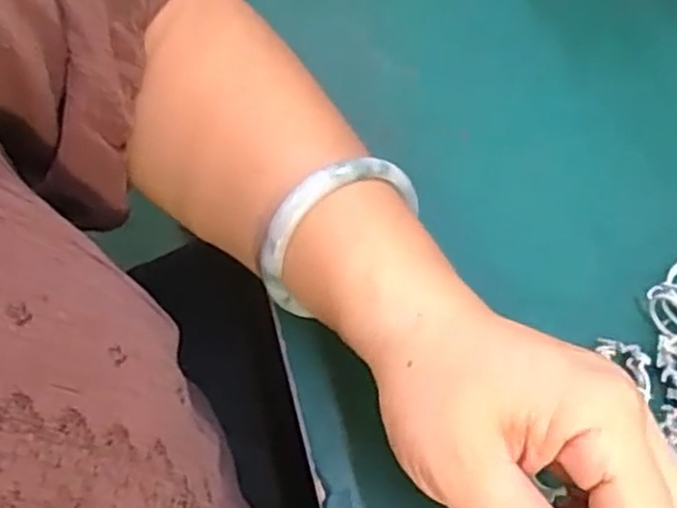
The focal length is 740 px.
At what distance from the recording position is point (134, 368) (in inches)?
9.11

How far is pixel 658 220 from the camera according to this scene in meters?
0.34

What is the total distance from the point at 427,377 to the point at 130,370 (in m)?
0.09

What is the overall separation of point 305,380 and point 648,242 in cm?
17.3

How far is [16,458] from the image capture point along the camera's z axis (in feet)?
0.62

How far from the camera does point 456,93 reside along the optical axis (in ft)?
1.25

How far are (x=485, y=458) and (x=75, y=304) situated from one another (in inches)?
5.00

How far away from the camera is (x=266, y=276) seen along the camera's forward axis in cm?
27.4

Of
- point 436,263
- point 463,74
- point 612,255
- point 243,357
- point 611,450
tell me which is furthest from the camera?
point 243,357

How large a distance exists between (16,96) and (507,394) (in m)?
0.20

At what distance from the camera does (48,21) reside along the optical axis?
0.26 meters

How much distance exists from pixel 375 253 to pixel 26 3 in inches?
5.53

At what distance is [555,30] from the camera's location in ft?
1.27

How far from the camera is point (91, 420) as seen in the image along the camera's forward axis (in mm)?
209

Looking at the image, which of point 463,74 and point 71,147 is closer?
point 71,147

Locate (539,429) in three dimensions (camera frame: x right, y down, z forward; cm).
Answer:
(5.6, 4.9, 20.3)

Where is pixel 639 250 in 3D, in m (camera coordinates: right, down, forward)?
(0.142, -0.002, 0.344)

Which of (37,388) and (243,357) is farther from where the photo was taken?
(243,357)

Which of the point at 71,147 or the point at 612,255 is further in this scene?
the point at 612,255

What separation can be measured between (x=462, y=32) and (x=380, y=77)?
0.172 feet

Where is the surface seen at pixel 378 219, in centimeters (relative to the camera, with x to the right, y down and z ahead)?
(1.4, -1.2, 26.3)

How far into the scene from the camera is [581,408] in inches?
7.82

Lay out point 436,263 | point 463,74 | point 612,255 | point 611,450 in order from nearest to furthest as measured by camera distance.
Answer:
point 611,450
point 436,263
point 612,255
point 463,74
